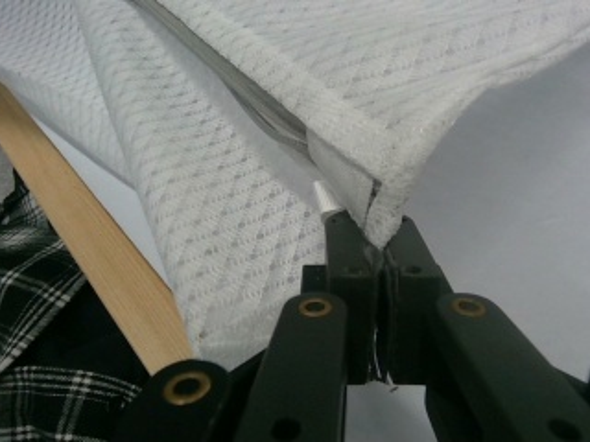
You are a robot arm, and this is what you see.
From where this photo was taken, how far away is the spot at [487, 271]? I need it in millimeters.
136 millimeters
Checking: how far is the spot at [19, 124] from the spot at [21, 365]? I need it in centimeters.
15.5 centimeters
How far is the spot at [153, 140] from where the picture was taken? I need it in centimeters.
17.2 centimeters
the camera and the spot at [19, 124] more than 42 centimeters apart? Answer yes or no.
No
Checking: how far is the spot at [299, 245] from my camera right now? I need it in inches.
5.2 inches
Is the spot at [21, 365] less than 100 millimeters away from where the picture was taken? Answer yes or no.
No
